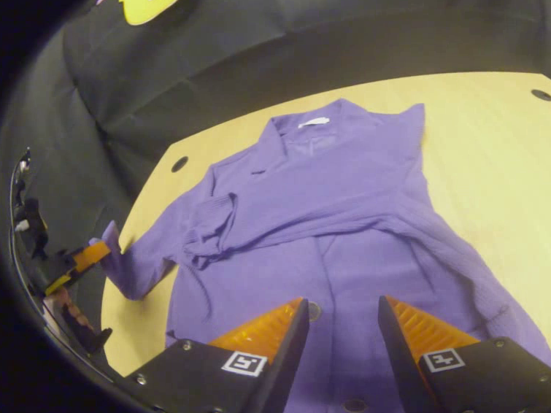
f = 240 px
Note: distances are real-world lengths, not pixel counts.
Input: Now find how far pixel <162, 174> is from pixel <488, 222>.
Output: Best guess: 70.4cm.
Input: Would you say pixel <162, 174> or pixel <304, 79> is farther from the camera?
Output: Pixel <162, 174> is the farther one.
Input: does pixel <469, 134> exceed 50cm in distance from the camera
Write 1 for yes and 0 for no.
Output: 0
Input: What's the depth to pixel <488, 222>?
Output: The camera is 15.8cm from pixel <488, 222>.
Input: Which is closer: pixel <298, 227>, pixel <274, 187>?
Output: Pixel <298, 227>.
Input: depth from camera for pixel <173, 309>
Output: That's 26.8cm.
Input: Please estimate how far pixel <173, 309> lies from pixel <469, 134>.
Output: They're about 49.8cm apart.
